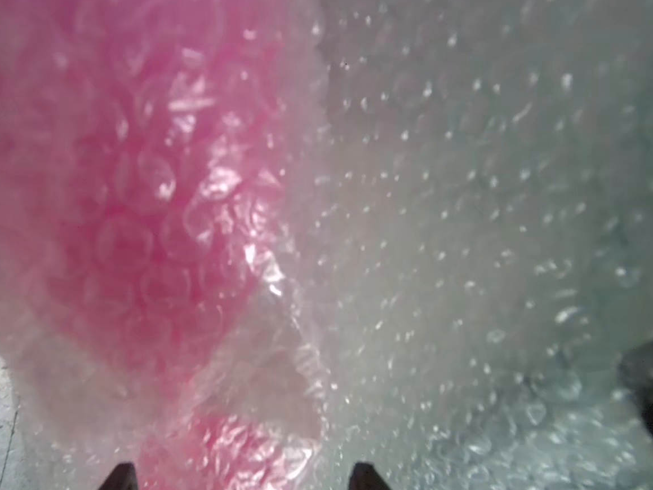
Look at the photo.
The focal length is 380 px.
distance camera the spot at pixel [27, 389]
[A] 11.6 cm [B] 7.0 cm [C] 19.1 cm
[A] 11.6 cm

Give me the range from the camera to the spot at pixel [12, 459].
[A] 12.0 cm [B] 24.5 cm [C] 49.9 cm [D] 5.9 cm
[A] 12.0 cm

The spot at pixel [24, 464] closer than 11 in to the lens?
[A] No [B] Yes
[B] Yes

